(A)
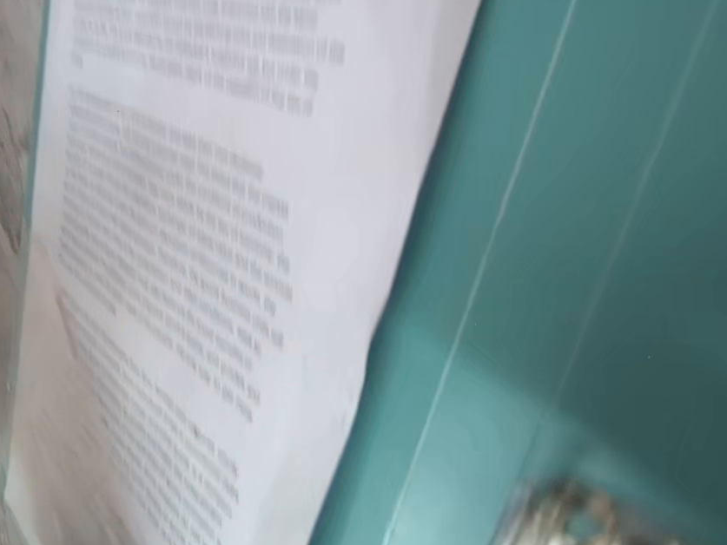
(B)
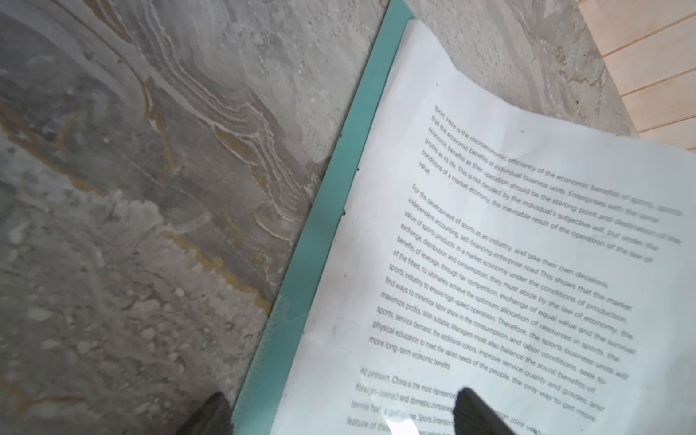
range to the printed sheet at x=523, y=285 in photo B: 18 cm
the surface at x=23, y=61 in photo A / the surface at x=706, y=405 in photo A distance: 30 cm
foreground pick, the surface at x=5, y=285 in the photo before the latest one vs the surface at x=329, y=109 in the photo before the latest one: the surface at x=329, y=109 in the photo before the latest one
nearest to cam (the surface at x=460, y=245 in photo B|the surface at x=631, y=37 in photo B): the surface at x=460, y=245 in photo B
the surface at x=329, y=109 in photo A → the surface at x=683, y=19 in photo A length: 7 cm
